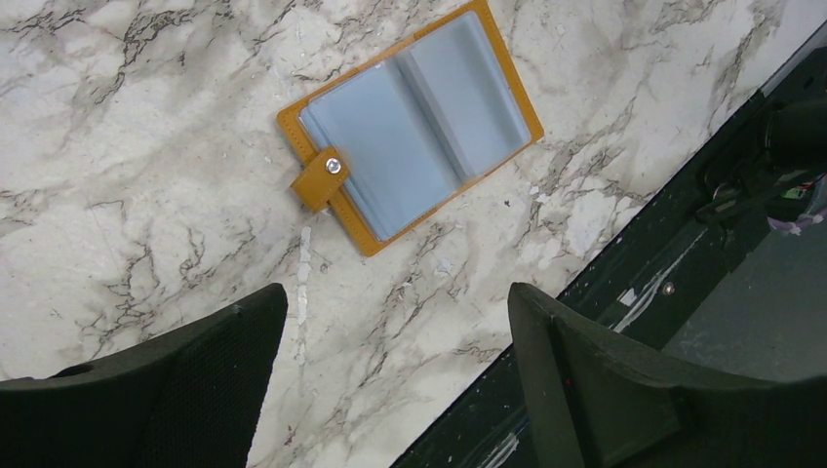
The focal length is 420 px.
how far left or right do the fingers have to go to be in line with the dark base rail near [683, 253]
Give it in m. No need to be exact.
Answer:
0.25 to the right
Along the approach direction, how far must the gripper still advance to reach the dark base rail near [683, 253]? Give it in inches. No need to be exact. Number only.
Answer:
6
